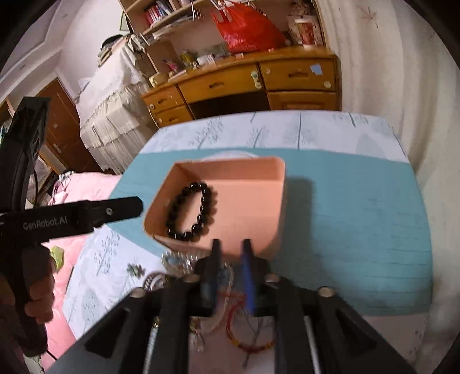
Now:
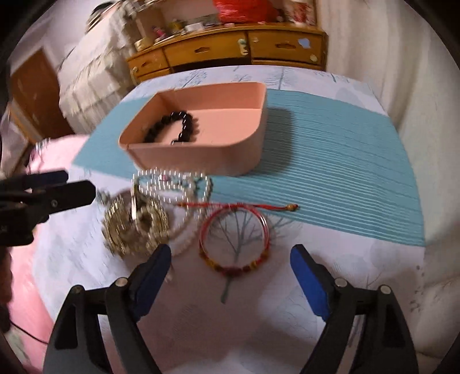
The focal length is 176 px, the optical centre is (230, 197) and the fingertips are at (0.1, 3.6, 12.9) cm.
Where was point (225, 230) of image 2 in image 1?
[247, 316]
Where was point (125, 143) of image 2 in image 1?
[150, 233]
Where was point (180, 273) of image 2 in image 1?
[210, 346]
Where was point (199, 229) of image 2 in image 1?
[225, 315]
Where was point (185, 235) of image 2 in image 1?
[213, 319]
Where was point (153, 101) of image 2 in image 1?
[171, 173]
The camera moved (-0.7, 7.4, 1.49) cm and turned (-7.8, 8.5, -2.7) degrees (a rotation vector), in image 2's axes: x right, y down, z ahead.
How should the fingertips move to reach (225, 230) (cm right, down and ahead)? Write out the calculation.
In image 1: (247, 316)
Lens distortion: too large to triangulate
Depth ~ 15.4 cm
Right of the camera = (x - centre x) * depth / focal length = (225 - 230) * 15.4 / 176 = -0.4 cm
Down from the camera = (y - centre y) * depth / focal length = (230 - 197) * 15.4 / 176 = 2.9 cm
Offset = (right, down, depth) - fingertips = (-0.4, 2.9, 15.4) - (0.1, 3.6, 12.9) = (-0.5, -0.7, 2.5) cm
If I closed now, would that point be between the fingertips? no
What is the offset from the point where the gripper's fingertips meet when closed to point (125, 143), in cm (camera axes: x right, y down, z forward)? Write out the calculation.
In image 1: (150, 233)
Lens distortion: too large to triangulate
Depth ~ 19.2 cm
Right of the camera ~ -13.8 cm
Down from the camera ~ -7.1 cm
Offset = (right, down, depth) - fingertips = (-13.8, -7.1, 19.2) - (0.1, 3.6, 12.9) = (-13.9, -10.7, 6.3) cm
If I closed now, would that point be between the fingertips? no
